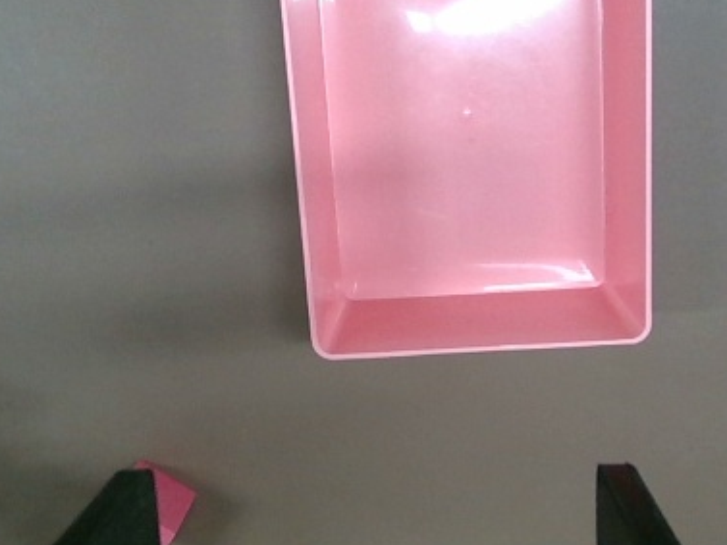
fingertip-to-pink bin located at x=625, y=106 distance	43.1 cm
